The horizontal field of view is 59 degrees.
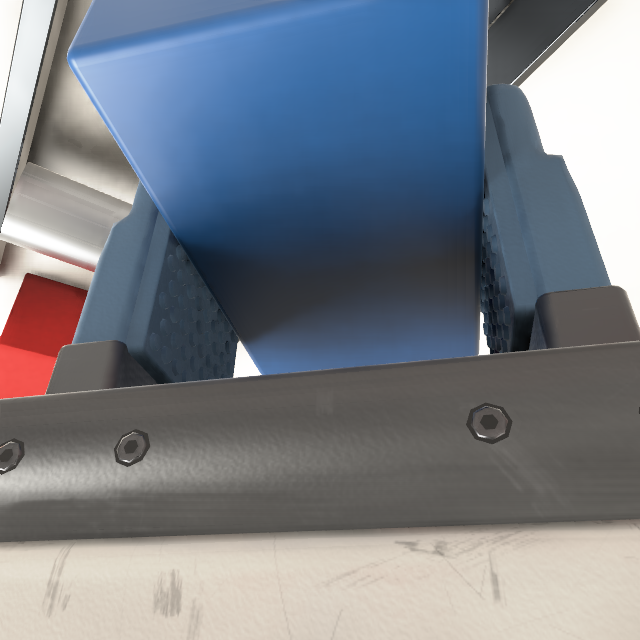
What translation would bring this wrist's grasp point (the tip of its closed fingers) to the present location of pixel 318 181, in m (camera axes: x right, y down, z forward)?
(-0.005, 0.009, -0.038)

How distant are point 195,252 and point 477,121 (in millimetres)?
54

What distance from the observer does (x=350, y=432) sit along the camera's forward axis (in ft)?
0.21

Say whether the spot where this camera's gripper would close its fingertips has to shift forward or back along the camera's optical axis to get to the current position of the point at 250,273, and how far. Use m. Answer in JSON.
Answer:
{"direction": "back", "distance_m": 0.018}

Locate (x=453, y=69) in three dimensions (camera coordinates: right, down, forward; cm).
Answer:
(1.8, -3.3, 7.4)

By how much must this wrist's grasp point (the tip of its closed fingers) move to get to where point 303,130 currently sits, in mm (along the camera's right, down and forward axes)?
(-7, 3, -46)

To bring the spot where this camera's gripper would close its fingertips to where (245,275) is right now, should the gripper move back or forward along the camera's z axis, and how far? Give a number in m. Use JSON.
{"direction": "back", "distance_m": 0.018}

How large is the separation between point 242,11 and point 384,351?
0.267ft

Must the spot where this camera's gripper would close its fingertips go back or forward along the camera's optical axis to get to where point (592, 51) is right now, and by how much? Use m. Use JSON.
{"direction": "forward", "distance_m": 0.136}

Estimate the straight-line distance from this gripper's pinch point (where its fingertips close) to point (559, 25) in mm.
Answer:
136

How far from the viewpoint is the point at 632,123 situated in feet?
0.97

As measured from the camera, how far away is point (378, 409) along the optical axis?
0.07 meters

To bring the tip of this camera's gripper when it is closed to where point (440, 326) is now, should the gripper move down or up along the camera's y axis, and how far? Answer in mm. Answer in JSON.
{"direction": "down", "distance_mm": 32}

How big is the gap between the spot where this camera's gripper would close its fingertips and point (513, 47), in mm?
144

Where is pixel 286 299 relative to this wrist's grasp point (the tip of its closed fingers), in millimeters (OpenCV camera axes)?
(-12, 27, -12)

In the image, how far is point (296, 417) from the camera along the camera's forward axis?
0.222 feet

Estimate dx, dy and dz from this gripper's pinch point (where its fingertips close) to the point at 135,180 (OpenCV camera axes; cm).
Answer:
(-11.4, -5.2, 20.6)

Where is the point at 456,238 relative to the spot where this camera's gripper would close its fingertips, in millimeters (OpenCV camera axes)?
(20, 16, -28)

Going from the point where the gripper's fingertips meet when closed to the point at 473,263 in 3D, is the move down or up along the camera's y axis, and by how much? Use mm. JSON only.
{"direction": "down", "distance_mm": 20}

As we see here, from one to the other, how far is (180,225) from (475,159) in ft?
0.17
